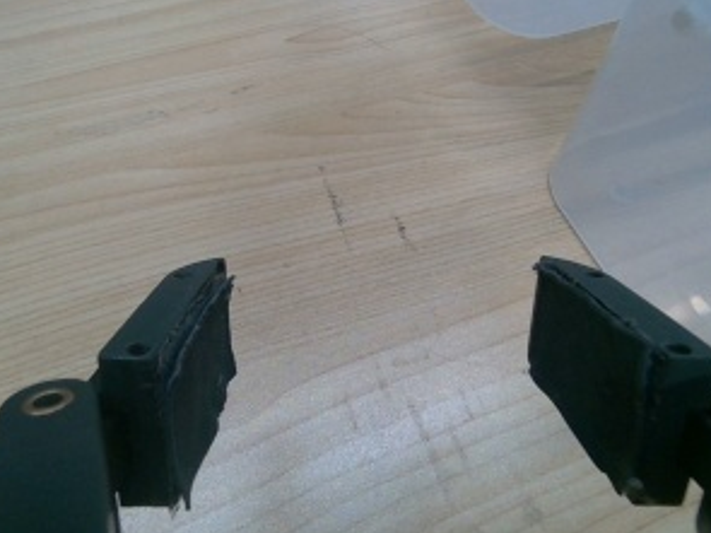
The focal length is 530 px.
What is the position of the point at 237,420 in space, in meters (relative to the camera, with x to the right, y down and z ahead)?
(-0.037, 0.048, 0.161)

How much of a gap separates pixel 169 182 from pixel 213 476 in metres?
0.114

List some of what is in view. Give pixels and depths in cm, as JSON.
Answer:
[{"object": "wooden table", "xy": [179, 131], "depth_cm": 21.9}]

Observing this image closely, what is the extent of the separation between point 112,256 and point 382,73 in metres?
0.143

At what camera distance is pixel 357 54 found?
0.808 feet

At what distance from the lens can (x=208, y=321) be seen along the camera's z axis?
0.084 metres

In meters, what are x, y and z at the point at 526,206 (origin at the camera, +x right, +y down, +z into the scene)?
(0.066, -0.023, 0.206)

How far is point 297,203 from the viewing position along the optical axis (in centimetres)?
20.3

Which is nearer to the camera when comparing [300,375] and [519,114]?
[300,375]

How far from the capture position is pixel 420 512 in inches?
5.91

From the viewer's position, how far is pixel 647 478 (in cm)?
7.6

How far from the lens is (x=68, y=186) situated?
203mm

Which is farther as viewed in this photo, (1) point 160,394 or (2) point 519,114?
(2) point 519,114

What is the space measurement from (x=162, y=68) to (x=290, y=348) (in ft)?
0.499

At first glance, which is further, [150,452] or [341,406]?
[341,406]

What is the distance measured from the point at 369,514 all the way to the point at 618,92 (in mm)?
146

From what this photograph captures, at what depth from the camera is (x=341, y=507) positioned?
150 mm

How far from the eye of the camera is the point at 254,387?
16.7cm
